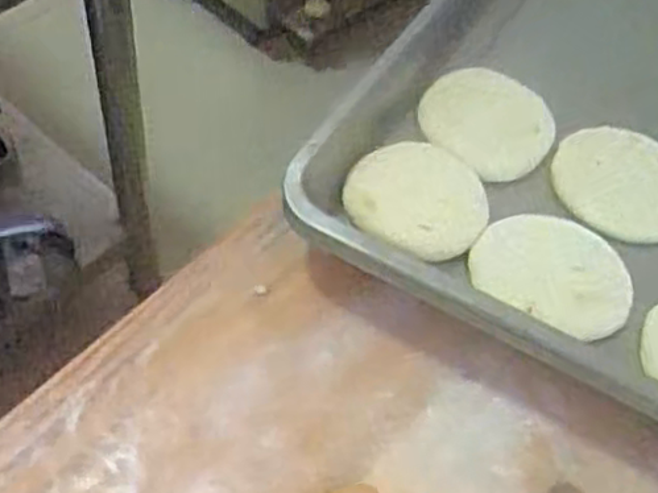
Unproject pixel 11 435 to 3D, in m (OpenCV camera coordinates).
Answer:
(-0.175, 0.104, 0.493)

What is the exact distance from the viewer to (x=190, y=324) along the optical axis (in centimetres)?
54.7

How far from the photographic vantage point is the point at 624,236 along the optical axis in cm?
62.4

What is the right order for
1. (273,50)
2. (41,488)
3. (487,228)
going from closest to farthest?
(41,488), (487,228), (273,50)

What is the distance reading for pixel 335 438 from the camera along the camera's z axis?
0.512 m

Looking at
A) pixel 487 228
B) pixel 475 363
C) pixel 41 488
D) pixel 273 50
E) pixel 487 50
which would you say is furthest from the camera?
pixel 273 50

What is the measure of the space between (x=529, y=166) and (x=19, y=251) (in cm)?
77.0

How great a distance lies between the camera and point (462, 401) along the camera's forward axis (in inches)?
20.72

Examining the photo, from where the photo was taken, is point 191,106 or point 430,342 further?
point 191,106

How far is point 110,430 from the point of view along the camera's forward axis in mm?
504

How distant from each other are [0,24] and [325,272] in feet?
3.370

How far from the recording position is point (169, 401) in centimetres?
51.8

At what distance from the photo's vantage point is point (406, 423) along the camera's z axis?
0.519 m

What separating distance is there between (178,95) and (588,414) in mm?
1604

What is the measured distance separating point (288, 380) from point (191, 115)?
1.565 meters

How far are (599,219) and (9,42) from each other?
3.640 feet

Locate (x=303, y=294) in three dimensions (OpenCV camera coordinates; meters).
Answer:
(-0.016, 0.030, 0.566)

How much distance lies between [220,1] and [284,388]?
1457 mm

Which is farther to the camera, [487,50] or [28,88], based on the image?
[28,88]

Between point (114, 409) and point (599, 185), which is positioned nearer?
point (114, 409)

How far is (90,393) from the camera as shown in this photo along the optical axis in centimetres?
51.5

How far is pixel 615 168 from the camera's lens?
2.082ft

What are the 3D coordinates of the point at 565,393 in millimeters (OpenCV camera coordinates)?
(139, 87, 529)
